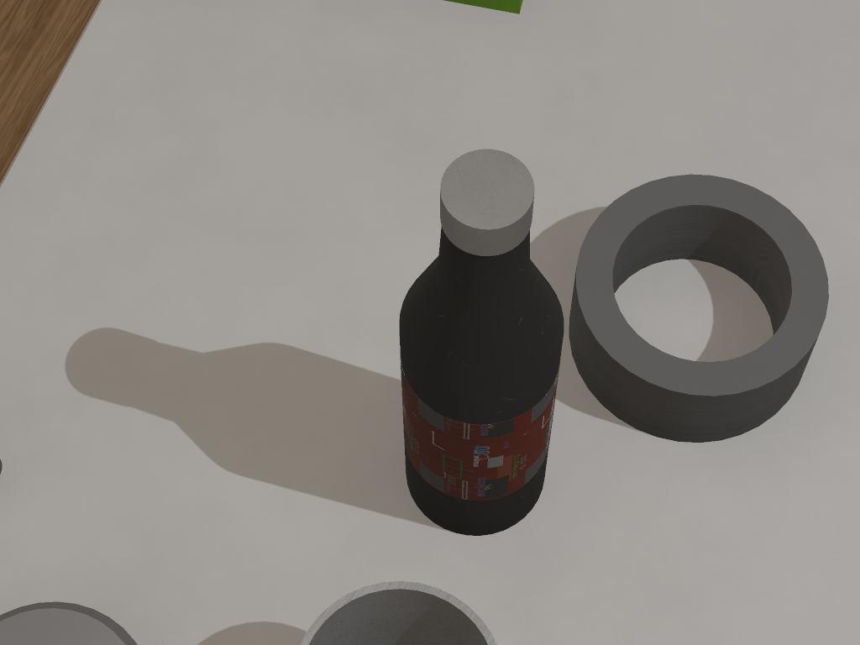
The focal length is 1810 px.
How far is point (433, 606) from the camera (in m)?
0.669
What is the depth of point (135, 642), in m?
0.714
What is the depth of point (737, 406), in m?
0.755
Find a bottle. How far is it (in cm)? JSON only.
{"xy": [479, 354], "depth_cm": 62.8}
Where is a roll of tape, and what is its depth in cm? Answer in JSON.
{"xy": [723, 240], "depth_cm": 80.5}
